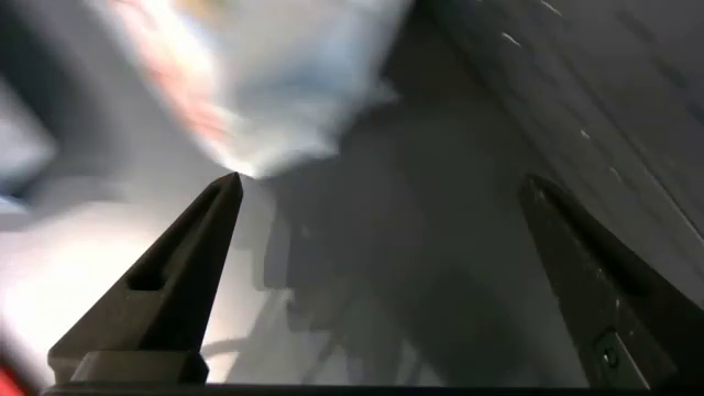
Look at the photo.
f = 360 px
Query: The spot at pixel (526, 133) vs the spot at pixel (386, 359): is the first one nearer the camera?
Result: no
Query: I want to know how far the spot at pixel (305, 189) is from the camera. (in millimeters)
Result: about 210 millimeters
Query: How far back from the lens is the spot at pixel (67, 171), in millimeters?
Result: about 182 millimeters
